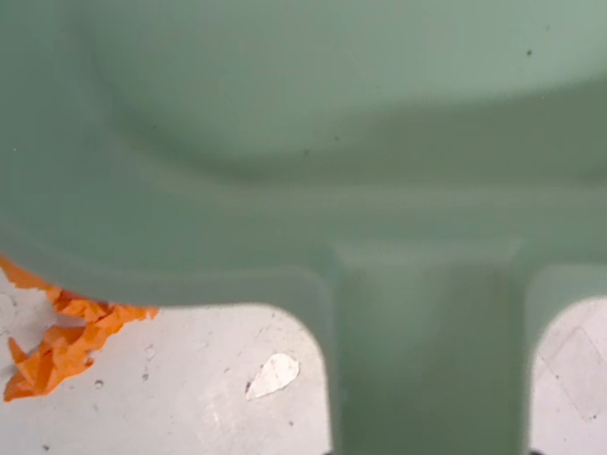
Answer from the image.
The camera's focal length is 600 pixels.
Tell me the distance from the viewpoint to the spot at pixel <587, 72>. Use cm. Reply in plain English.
The spot at pixel <587, 72> lies at roughly 9.2 centimeters from the camera.

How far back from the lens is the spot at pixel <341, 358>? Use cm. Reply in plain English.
In camera coordinates, the spot at pixel <341, 358> has a depth of 7.9 centimeters.

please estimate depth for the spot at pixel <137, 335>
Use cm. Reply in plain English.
The spot at pixel <137, 335> has a depth from the camera of 20.8 centimeters.

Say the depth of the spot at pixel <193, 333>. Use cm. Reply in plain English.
In this image, the depth of the spot at pixel <193, 333> is roughly 20.8 centimeters.

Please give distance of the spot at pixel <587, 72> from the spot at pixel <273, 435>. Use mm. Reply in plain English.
The direct distance between the spot at pixel <587, 72> and the spot at pixel <273, 435> works out to 162 millimeters.

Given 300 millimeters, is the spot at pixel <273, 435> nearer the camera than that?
yes

